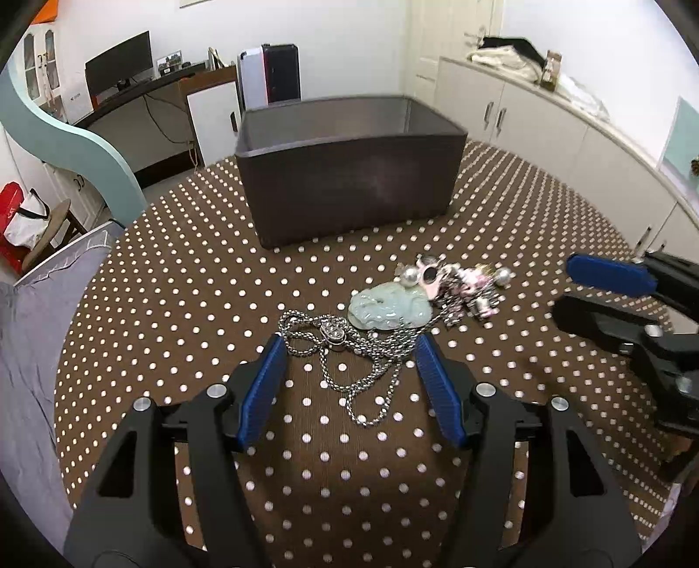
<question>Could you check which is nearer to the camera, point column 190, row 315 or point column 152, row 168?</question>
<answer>point column 190, row 315</answer>
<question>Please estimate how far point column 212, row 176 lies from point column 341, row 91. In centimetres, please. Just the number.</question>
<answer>208.0</answer>
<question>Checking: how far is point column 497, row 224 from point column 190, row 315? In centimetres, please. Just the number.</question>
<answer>22.5</answer>
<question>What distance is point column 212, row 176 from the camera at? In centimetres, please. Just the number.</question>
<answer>23.1</answer>
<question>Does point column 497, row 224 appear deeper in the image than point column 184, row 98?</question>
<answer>no</answer>
